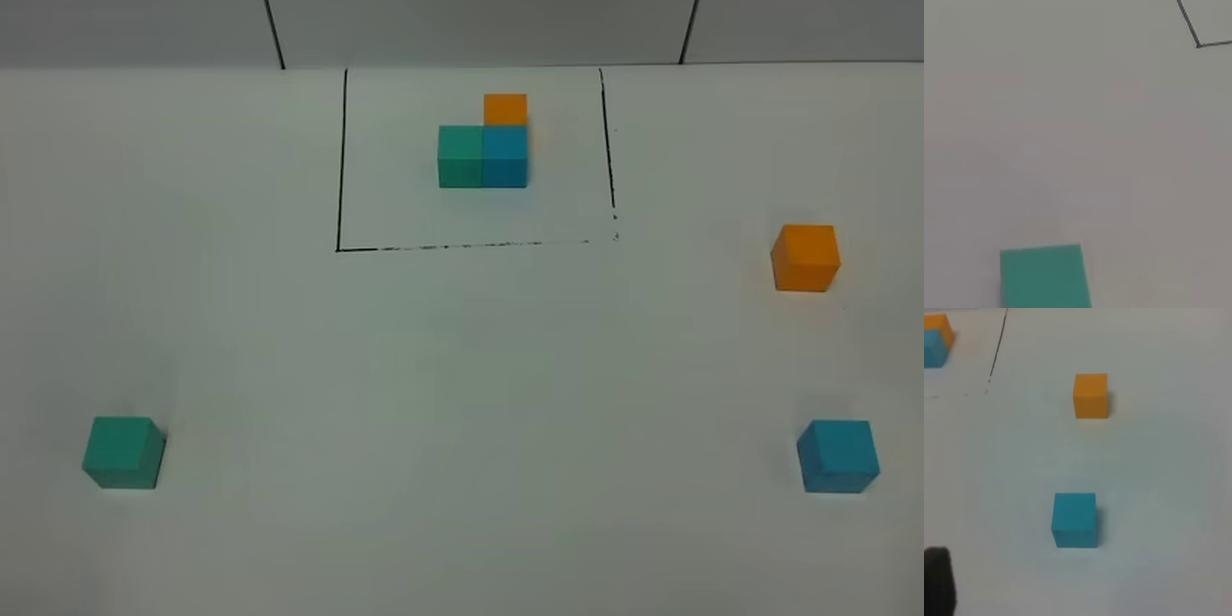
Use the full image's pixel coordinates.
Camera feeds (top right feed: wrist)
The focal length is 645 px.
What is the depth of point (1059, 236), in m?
0.393
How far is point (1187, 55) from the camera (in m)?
0.486
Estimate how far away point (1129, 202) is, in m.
0.408
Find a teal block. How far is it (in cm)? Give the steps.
Pixel: (1045, 300)
Endpoints: (1003, 305), (1089, 298)
Apparent size = √((1089 − 1003)² + (305 − 298)²) = 86 px
Physical size ≈ 4.4 cm
Depth = focal length × physical size ÷ apparent size = 645 × 4.4 ÷ 86 = 33.0 cm
